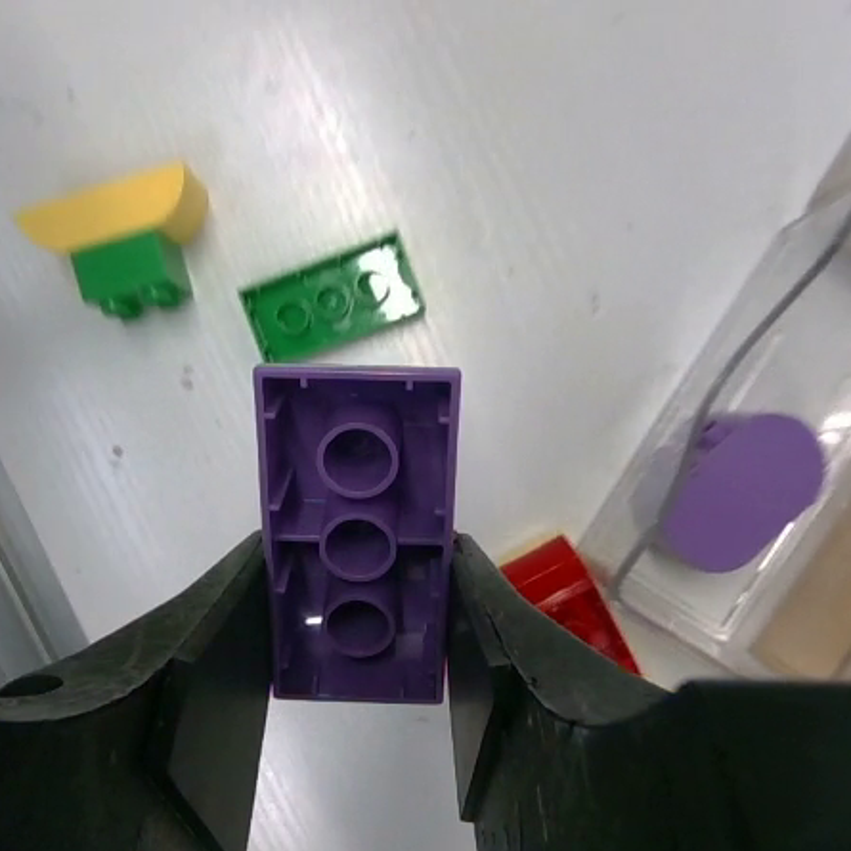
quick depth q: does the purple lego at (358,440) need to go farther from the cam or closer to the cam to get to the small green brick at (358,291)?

farther

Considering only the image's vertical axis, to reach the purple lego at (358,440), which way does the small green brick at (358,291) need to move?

down

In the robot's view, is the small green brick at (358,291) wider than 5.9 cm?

no

